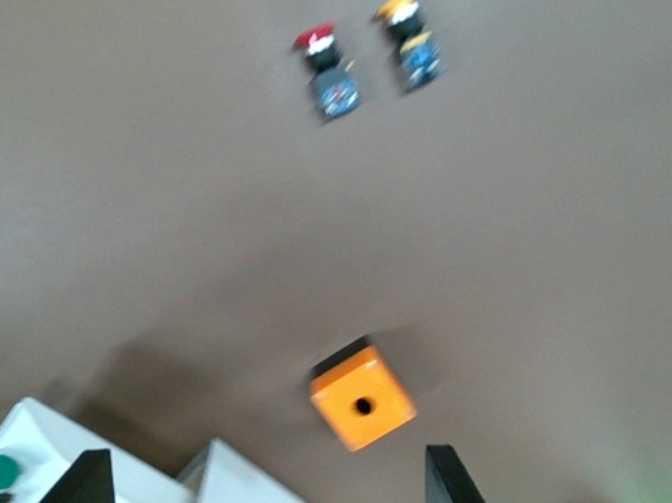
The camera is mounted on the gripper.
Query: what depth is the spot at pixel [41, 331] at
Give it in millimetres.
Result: 556 millimetres
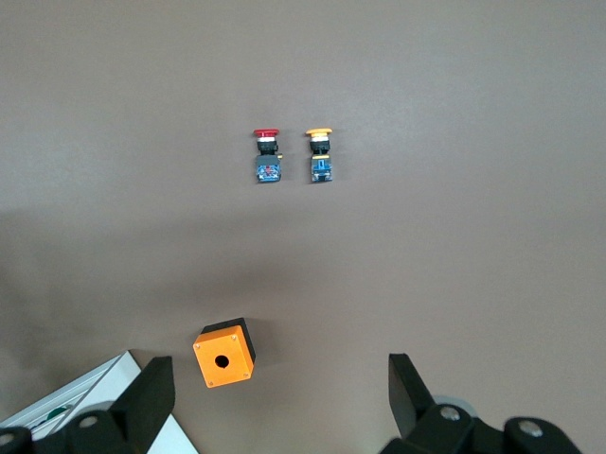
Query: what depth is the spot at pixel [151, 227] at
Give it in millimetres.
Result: 591 millimetres
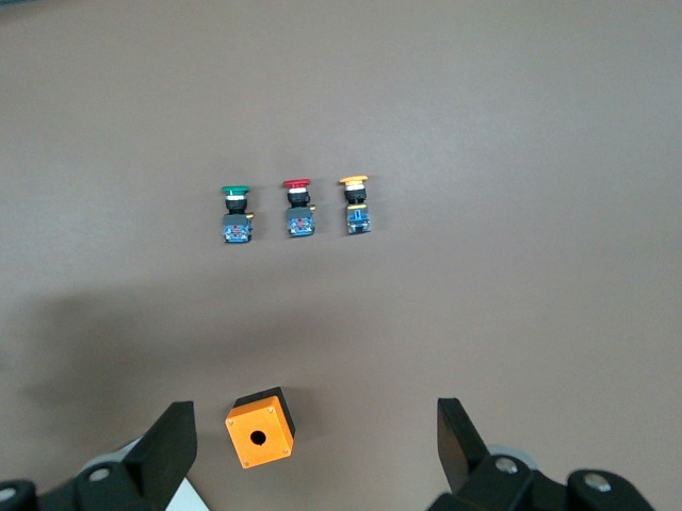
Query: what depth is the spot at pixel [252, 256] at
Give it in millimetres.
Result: 599 millimetres
